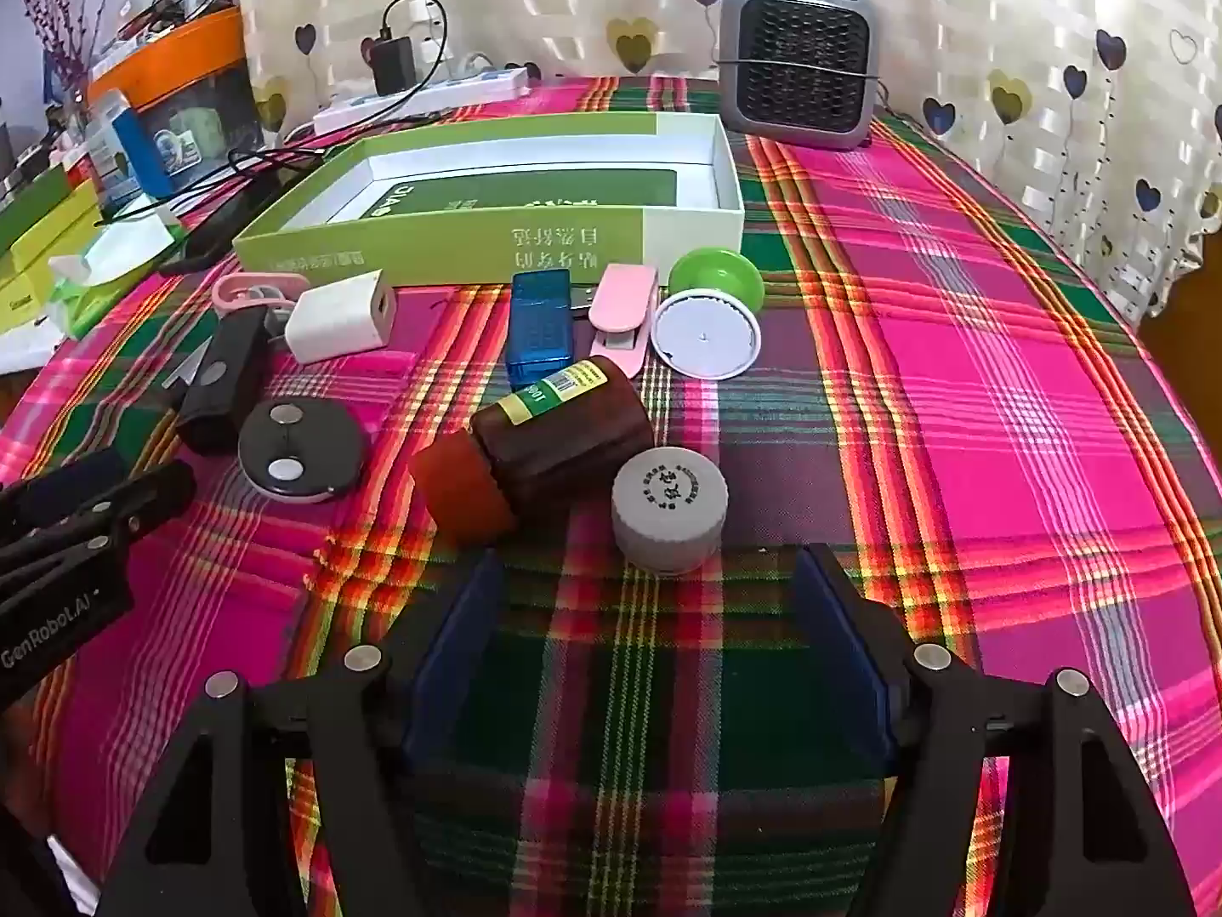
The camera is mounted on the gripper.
**Before I pick it up, is the grey round cap seen at x=668, y=509 wider than 0.4 inches? Write 1 for yes and 0 for no.**
1

**The red cap seen at x=463, y=490 and the pink clip seen at x=617, y=321: which is further from the camera? Tell me briefly.**
The pink clip is further.

**distance from camera to the white disc seen at x=707, y=336? Tell me briefly.**
Looks like 6.1 inches.

**What's the range from the camera to the grey round cap seen at x=668, y=509? Tell me briefly.**
About 4.5 inches.

**Give me the range from the camera to the blue translucent stick seen at x=542, y=338. Tell me briefly.**
6.4 inches, roughly.

**What's the spatial distance between the white charger seen at x=341, y=317 and the pink clip seen at x=617, y=321? Tell me briefly.**
The distance is about 4.1 inches.

